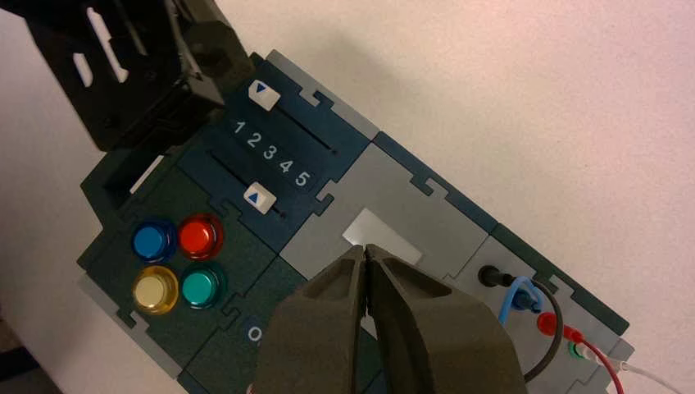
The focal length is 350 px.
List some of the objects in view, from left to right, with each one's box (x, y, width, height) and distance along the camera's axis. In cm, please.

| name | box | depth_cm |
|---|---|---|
| black plastic bracket | [0, 0, 253, 153] | 11.2 |
| modular electronic task board | [79, 51, 555, 343] | 23.1 |
| blue push button | [132, 221, 44, 42] | 23.4 |
| yellow push button | [133, 265, 46, 49] | 23.1 |
| red push button | [179, 214, 45, 46] | 23.1 |
| green push button | [182, 269, 37, 39] | 22.8 |
| black cable plug | [478, 265, 38, 22] | 21.7 |
| blue cable plug | [511, 289, 31, 25] | 21.2 |
| red cable plug | [537, 312, 47, 31] | 21.4 |

